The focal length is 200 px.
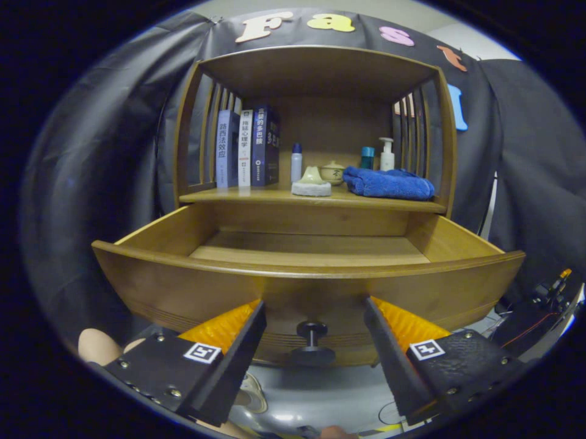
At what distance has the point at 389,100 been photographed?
1.673 ft

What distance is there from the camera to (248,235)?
0.471 m

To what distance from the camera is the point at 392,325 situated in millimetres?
92

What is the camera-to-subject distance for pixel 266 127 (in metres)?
0.472

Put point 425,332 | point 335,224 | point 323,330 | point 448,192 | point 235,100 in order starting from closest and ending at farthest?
point 425,332
point 323,330
point 448,192
point 335,224
point 235,100

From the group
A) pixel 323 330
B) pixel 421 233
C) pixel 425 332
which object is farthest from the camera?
pixel 421 233

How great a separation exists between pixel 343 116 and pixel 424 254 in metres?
0.550

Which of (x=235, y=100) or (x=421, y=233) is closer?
(x=421, y=233)

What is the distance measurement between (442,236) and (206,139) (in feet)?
1.861

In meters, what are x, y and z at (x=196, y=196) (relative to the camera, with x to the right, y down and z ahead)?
(-0.195, -0.055, 0.367)

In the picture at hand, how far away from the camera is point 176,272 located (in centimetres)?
14.2

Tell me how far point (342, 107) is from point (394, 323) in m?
0.707

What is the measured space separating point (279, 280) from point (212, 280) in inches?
2.10

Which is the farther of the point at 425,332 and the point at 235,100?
the point at 235,100

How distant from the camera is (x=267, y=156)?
1.683 feet

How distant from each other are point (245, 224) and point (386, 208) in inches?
12.74

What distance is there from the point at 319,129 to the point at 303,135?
57 mm

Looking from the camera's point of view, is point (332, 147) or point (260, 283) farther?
point (332, 147)

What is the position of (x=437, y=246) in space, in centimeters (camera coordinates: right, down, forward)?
(27.4, 5.6, 30.6)

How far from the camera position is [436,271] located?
12.3 cm

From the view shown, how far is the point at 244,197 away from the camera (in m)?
0.347

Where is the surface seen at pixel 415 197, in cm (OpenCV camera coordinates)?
(24.0, -5.4, 33.9)

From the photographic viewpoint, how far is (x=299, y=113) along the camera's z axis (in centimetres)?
59.3
